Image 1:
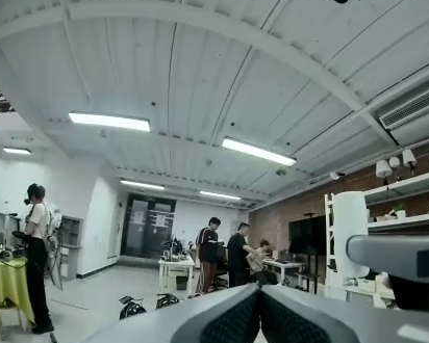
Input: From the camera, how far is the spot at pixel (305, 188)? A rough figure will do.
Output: Around 11ft
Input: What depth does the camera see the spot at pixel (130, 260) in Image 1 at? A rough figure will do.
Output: Around 15ft
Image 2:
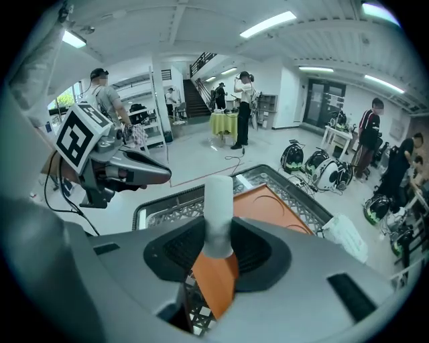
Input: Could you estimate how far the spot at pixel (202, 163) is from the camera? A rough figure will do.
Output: Around 6ft
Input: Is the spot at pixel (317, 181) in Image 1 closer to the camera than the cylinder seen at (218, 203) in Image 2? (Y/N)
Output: N
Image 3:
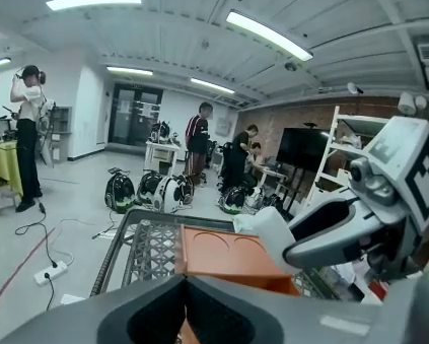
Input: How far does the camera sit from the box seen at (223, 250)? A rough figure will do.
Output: Around 1ft
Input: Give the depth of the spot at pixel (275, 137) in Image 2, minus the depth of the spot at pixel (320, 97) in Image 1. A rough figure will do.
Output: 4ft
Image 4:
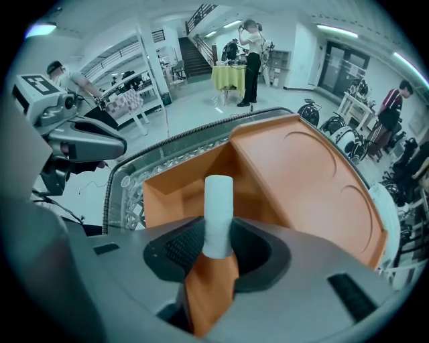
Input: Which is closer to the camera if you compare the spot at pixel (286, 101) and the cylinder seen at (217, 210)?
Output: The cylinder seen at (217, 210)
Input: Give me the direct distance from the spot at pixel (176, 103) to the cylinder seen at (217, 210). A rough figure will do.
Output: Around 9ft
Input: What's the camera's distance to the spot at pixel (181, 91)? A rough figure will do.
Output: Around 8ft
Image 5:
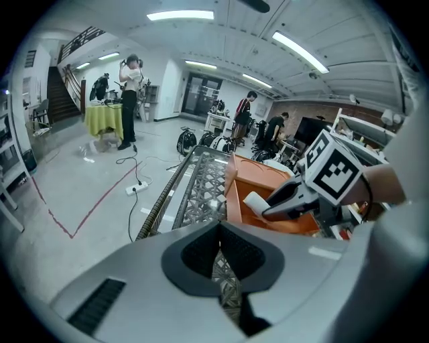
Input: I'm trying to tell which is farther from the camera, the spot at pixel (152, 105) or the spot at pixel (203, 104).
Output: The spot at pixel (203, 104)
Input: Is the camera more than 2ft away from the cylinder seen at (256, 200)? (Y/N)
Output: N
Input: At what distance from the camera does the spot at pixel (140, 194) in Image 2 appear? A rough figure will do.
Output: Around 4ft
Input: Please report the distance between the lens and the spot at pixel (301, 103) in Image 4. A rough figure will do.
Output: Around 6ft
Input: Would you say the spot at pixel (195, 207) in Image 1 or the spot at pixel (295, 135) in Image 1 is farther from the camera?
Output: The spot at pixel (195, 207) in Image 1
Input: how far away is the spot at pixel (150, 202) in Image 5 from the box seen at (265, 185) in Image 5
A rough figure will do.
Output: Around 3ft
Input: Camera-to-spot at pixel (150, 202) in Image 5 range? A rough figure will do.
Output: Around 3ft
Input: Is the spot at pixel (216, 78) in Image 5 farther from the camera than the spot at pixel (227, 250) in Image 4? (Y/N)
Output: Y
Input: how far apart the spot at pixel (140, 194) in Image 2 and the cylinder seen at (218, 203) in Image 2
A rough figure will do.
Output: Around 5ft
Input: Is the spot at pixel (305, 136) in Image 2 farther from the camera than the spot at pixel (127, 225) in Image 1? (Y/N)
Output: N
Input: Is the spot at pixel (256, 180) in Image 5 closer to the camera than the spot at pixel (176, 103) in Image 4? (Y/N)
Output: Y
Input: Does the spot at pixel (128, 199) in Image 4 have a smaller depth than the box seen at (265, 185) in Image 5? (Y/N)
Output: Y
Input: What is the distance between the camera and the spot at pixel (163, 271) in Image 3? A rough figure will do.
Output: Around 1ft
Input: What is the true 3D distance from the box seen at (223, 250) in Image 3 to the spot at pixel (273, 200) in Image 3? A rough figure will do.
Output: Around 9ft
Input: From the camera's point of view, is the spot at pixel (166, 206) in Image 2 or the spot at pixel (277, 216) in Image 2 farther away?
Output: The spot at pixel (166, 206) in Image 2
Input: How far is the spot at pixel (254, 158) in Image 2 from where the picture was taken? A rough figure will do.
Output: Around 6ft
